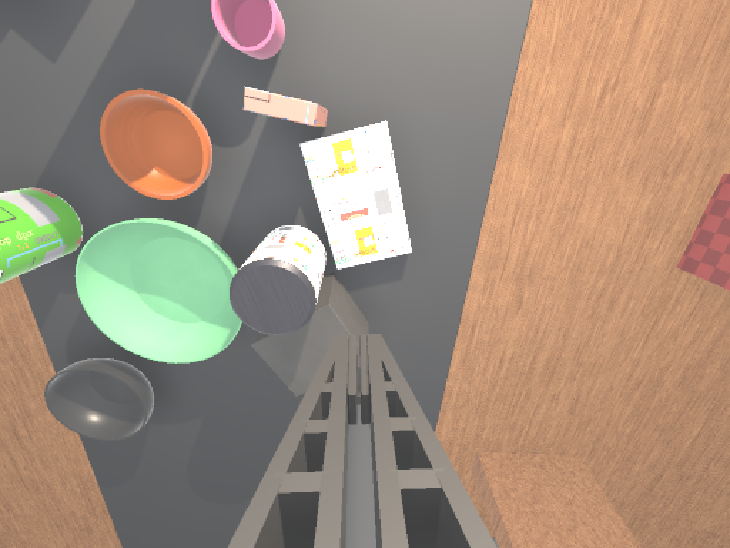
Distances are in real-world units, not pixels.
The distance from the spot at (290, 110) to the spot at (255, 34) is 4.6in.
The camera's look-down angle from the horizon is 66 degrees.
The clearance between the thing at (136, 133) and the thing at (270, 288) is 3.0in.
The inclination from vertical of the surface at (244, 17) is 89 degrees.
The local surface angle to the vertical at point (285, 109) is 90 degrees.
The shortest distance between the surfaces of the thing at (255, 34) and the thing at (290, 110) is 1.2in.
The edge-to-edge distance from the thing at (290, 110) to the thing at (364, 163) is 0.3in.
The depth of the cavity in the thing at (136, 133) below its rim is 1.2in.
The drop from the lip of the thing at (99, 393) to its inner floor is 1.6in.
